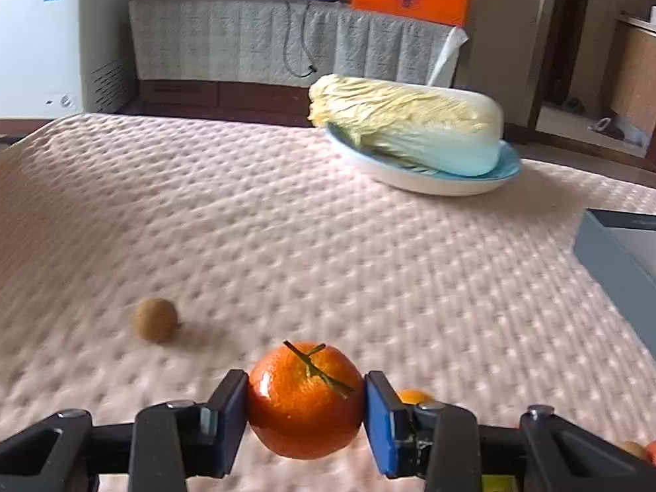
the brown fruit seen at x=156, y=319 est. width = 0.026 m
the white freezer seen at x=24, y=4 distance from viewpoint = 1.373 m
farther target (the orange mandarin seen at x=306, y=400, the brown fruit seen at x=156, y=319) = The brown fruit
